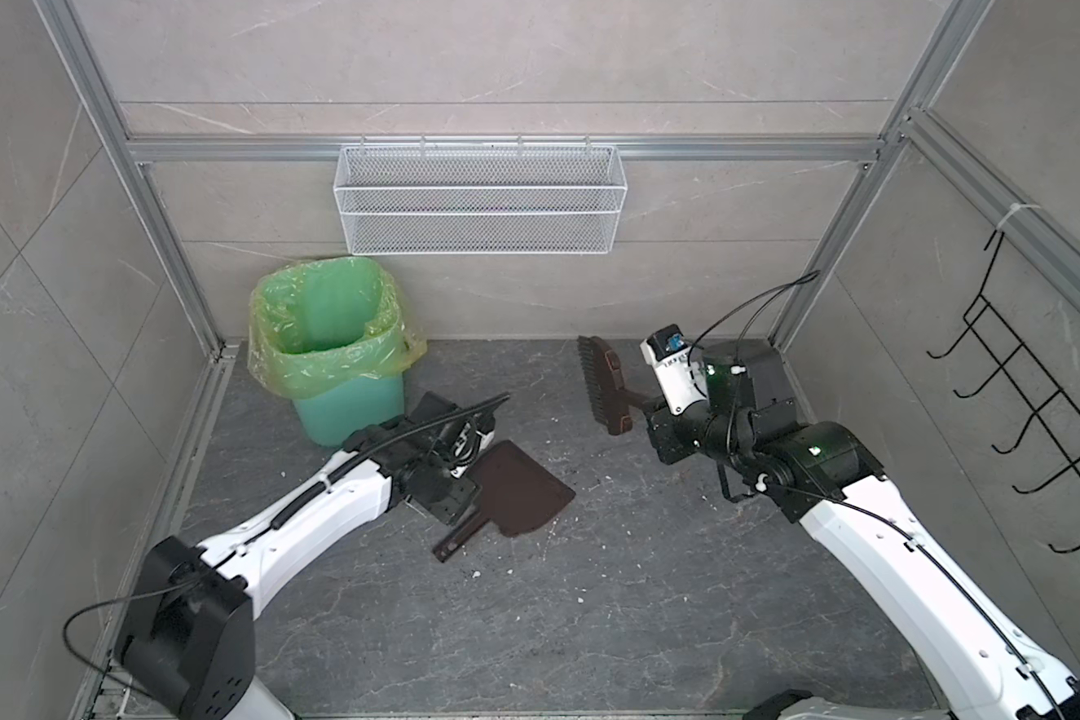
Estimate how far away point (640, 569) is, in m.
0.923
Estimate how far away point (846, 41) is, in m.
0.836
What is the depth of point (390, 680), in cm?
82.3
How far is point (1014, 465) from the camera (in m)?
0.725
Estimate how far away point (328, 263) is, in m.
0.994
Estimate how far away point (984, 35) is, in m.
0.797
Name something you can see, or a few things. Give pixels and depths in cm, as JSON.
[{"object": "white wire mesh basket", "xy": [386, 209], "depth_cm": 95.5}]
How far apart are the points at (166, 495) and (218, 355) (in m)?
0.321
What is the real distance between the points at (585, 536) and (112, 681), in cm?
67.7
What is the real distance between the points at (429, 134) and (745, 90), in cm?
47.9
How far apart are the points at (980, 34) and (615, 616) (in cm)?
94.1
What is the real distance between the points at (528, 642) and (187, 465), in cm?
67.1
